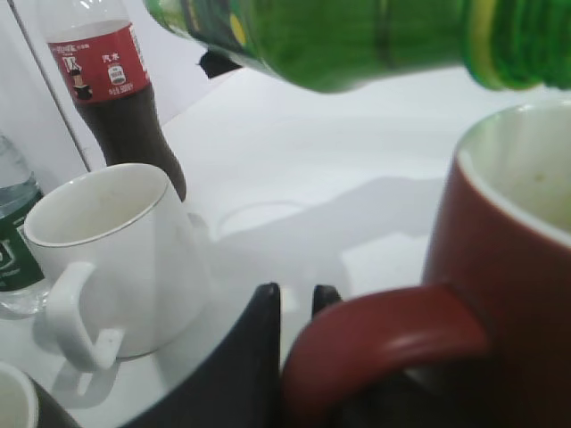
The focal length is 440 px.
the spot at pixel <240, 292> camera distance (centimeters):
29
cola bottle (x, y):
<107, 88>
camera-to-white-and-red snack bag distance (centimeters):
white-and-red snack bag not found
